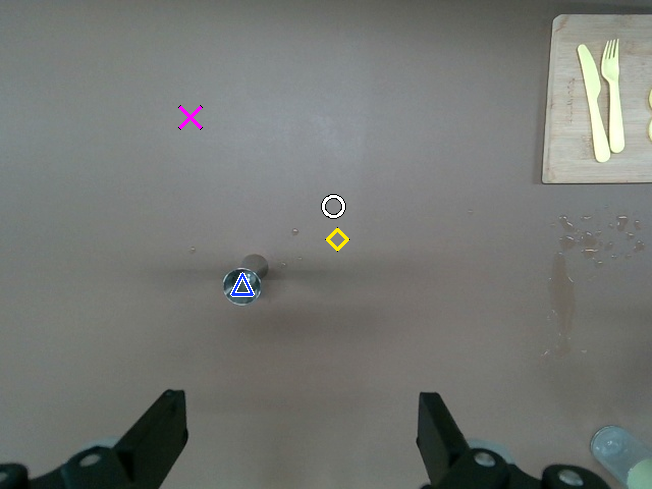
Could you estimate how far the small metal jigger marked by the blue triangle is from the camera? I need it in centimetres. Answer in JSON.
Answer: {"result_cm": 51.8}
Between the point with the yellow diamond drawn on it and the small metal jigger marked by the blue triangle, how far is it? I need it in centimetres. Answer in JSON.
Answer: {"result_cm": 16.6}
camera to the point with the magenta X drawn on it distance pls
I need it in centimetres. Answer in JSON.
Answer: {"result_cm": 56.0}
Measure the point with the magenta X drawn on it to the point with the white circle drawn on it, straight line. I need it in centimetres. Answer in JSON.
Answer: {"result_cm": 24.0}
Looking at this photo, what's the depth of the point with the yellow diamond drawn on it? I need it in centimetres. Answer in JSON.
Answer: {"result_cm": 60.5}
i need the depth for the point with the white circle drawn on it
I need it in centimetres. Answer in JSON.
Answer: {"result_cm": 59.5}
